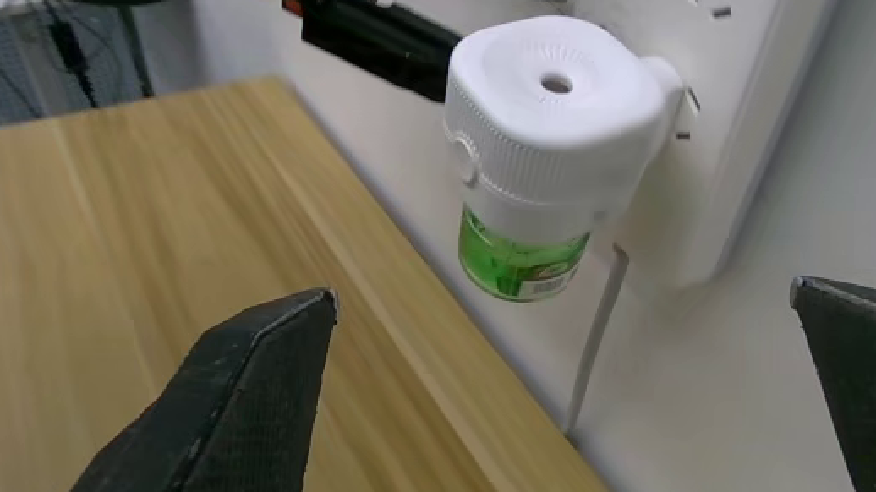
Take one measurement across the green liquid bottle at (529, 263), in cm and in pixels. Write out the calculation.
Physical size ≈ 3.9 cm
Edges: (460, 248), (574, 273)
Apparent size = √((574 - 460)² + (273 - 248)²) = 117 px
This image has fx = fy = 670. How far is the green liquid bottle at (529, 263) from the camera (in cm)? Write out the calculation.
Distance from the camera = focal length · physical size / apparent size = 670 · 3.9 / 117 = 22.3 cm
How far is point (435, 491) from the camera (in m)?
0.37
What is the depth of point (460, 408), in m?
0.41
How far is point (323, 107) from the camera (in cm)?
55.9
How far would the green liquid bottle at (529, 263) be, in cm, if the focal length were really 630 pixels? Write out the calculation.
Distance from the camera = focal length · physical size / apparent size = 630 · 3.9 / 117 = 21.0 cm
